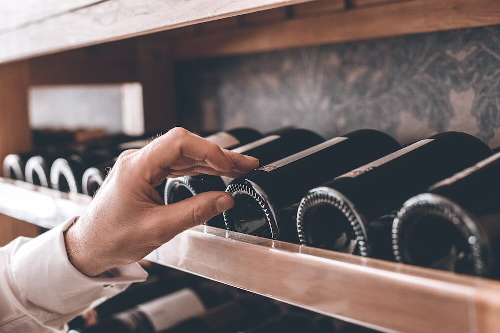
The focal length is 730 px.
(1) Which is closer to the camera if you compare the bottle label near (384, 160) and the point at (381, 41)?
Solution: The bottle label near (384, 160) is in front.
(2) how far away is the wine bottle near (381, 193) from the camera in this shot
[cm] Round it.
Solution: 73 cm or so.
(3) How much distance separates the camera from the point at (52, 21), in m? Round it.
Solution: 1.05 m or so.
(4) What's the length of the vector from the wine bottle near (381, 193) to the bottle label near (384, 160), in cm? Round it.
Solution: Approximately 6 cm.
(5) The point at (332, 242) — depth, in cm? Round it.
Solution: The camera is 77 cm from the point at (332, 242).
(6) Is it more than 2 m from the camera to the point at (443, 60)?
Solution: no
